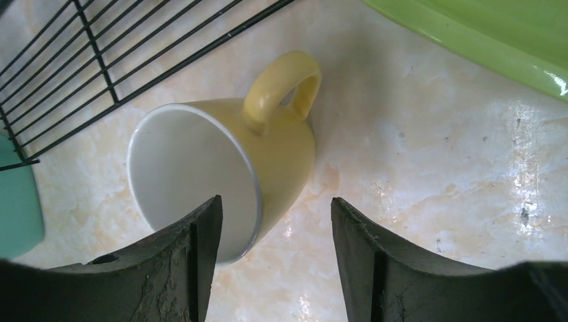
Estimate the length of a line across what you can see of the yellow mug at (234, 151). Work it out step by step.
True size ≈ 6.5 cm
Edge pixels: (213, 100), (268, 231)
Apparent size = √((268 − 213)² + (231 − 100)²) = 142 px
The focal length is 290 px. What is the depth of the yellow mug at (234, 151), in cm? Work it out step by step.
Distance = focal length × true size ÷ apparent size = 290 × 6.5 ÷ 142 = 13.3 cm
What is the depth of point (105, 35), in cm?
27.0
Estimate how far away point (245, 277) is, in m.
0.277
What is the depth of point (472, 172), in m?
0.173
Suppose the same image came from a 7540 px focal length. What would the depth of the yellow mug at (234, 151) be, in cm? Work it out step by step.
Distance = focal length × true size ÷ apparent size = 7540 × 6.5 ÷ 142 = 345.1 cm
